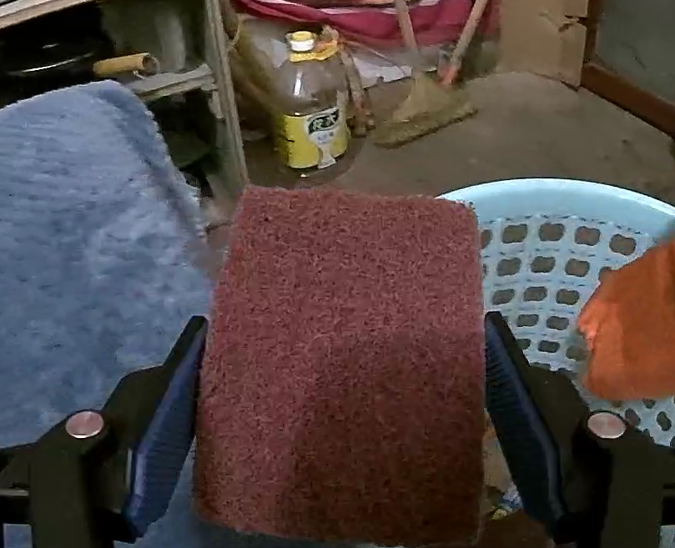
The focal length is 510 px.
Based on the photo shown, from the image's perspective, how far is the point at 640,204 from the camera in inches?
10.12

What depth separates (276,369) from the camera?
105mm

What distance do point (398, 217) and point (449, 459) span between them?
0.059 metres

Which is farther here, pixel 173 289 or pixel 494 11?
pixel 494 11

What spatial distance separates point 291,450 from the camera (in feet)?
0.319

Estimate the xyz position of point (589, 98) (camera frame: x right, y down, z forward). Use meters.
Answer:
(0.804, -0.535, 1.427)

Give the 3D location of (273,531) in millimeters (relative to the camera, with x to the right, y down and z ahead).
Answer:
(-12, 51, 91)

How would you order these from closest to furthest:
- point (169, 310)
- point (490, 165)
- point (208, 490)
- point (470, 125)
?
point (208, 490), point (169, 310), point (490, 165), point (470, 125)

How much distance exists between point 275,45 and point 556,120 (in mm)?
810

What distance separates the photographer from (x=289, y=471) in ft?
0.313

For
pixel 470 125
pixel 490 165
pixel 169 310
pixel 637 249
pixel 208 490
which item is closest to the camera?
pixel 208 490

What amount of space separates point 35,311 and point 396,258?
186 mm

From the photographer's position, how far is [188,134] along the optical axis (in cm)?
100.9

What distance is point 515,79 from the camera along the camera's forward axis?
1508 mm

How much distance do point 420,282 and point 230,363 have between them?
0.148ft

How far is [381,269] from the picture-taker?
117mm

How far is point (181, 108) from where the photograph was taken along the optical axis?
38.49 inches

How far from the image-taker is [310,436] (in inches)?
3.88

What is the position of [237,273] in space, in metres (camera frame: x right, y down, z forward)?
(-0.023, 0.000, 0.118)

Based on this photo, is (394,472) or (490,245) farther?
(490,245)

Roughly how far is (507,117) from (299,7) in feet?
2.125

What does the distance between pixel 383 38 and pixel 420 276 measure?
132.6 centimetres
